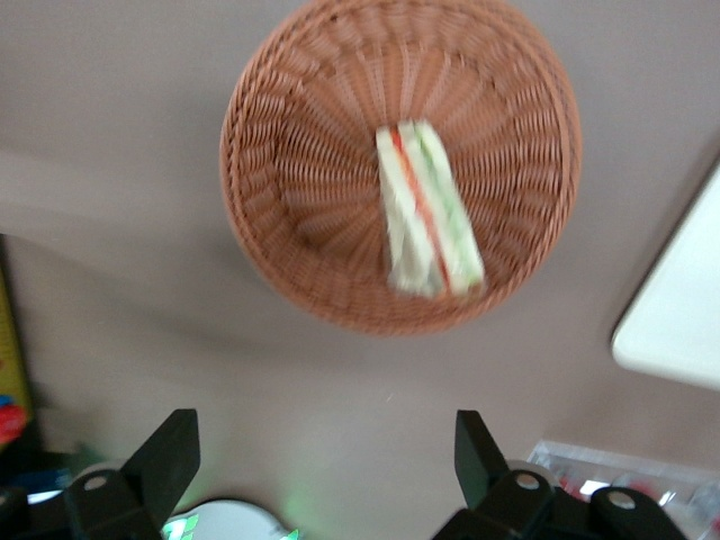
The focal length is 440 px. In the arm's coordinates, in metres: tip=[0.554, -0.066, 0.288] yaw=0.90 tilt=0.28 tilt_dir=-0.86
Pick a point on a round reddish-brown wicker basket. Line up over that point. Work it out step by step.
Round reddish-brown wicker basket: at (349, 68)
Going straight down, the gripper lands at: (362, 206)
Error right in the picture ≈ -0.010 m
Error up in the picture ≈ 0.119 m
Picture right, in the arm's axes = (cos(yaw), sin(yaw)) = (cos(0.90), sin(0.90)) = (0.622, 0.783)
Picture up, in the arm's axes = (-sin(yaw), cos(yaw)) = (-0.783, 0.622)
Move = error right × picture right + error up × picture up = -0.010 × (0.622, 0.783) + 0.119 × (-0.783, 0.622) = (-0.099, 0.066) m
New position = tip + move = (0.554, -0.066) + (-0.099, 0.066) = (0.455, 0.000) m
Length of the move = √((-0.099)² + 0.066²) = 0.119 m
Lined up to begin with (within 0.02 m)? 0.119 ≥ 0.02, so no
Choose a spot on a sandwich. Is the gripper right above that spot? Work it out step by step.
Sandwich: at (435, 261)
Going straight down, the gripper lands at: (362, 206)
Error right in the picture ≈ 0.057 m
Error up in the picture ≈ -0.007 m
Picture right, in the arm's axes = (cos(yaw), sin(yaw)) = (cos(0.90), sin(0.90)) = (0.622, 0.783)
Picture up, in the arm's axes = (-sin(yaw), cos(yaw)) = (-0.783, 0.622)
Move = error right × picture right + error up × picture up = 0.057 × (0.622, 0.783) + (-0.007) × (-0.783, 0.622) = (0.041, 0.040) m
New position = tip + move = (0.554, -0.066) + (0.041, 0.040) = (0.595, -0.026) m
Length of the move = √(0.041² + 0.040²) = 0.057 m
Lined up (within 0.02 m)? 0.057 ≥ 0.02, so no
